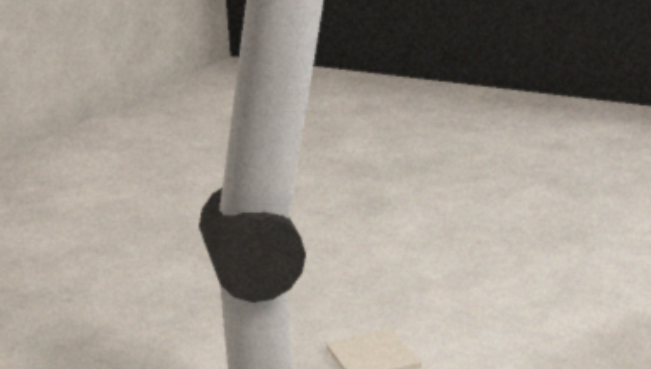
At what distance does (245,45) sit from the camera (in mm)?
553

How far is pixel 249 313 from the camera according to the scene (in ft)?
1.967

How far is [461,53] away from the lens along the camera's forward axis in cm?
137.7

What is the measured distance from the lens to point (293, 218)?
99.4 centimetres

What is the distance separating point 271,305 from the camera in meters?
0.601

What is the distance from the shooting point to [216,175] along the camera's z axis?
1.106 m
